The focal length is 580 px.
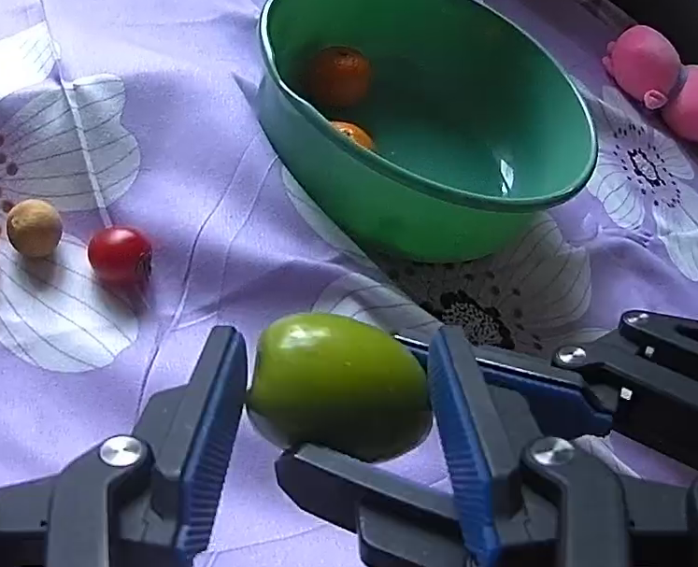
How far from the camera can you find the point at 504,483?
7.7 cm

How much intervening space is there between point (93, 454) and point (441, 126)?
13.65 inches

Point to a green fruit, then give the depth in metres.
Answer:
(337, 384), 0.112 metres

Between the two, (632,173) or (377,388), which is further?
(632,173)

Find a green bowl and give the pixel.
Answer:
(530, 187)

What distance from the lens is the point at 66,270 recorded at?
24.2 centimetres

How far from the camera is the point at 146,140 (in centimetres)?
27.2

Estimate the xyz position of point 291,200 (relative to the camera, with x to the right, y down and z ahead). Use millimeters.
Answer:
(-27, -38, 263)

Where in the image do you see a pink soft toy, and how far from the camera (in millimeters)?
(669, 80), 538 millimeters

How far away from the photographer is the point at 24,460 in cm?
18.8

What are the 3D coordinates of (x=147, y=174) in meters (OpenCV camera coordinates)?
(-0.100, -0.052, 0.268)

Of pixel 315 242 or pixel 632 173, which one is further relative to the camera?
pixel 632 173

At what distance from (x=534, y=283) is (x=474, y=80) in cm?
15.1

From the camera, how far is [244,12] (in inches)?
14.59

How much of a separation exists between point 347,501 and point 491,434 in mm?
34

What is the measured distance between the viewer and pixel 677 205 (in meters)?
0.477

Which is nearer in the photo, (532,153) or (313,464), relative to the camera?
(313,464)

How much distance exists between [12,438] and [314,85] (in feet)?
0.872

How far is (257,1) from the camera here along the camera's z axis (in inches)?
15.56

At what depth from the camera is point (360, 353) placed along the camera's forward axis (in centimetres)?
11.6
